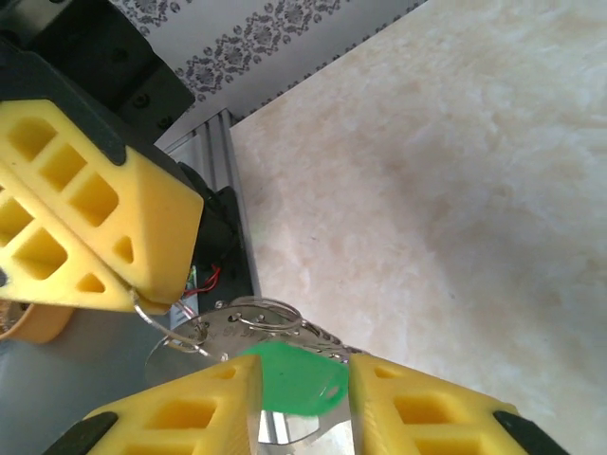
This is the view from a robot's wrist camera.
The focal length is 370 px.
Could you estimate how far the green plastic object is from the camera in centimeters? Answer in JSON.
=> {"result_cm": 11.9}
